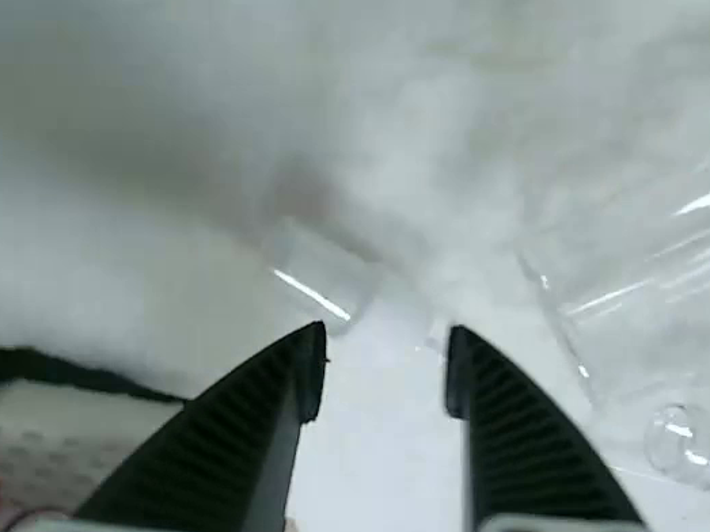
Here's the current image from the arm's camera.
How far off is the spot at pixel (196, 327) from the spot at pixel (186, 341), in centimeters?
~0.5 centimeters
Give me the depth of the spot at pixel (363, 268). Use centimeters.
~15.8 centimeters
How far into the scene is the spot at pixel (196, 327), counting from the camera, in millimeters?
~168 millimeters
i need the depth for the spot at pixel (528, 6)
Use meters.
~0.132 meters
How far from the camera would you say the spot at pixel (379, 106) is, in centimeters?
~14.1 centimeters
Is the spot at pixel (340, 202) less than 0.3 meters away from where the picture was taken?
Yes
